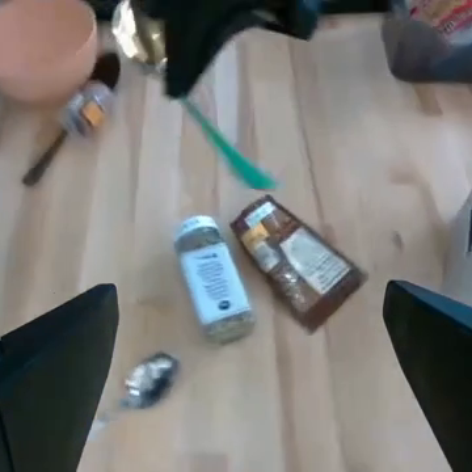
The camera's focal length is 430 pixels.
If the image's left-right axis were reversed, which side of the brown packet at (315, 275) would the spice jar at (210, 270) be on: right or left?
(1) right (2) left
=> (1)
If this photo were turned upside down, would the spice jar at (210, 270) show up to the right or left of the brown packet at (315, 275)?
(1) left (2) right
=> (2)
